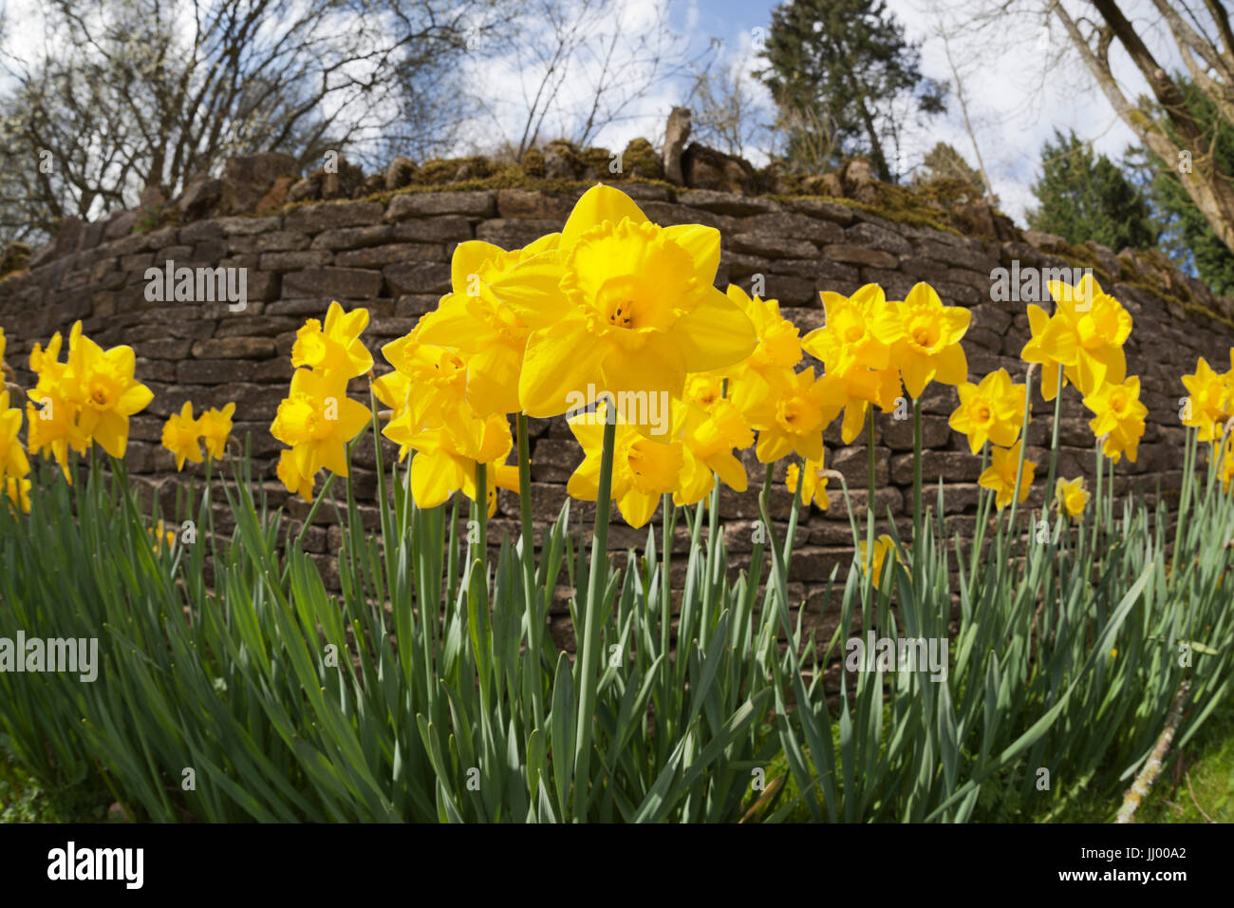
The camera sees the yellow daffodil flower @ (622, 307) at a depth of 375 millimeters.
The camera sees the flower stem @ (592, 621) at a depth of 424 millimeters.
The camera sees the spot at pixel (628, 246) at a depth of 376 millimeters.
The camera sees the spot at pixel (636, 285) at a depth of 376 millimeters.
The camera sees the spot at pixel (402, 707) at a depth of 576 millimeters.
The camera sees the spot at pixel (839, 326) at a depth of 569 millimeters.
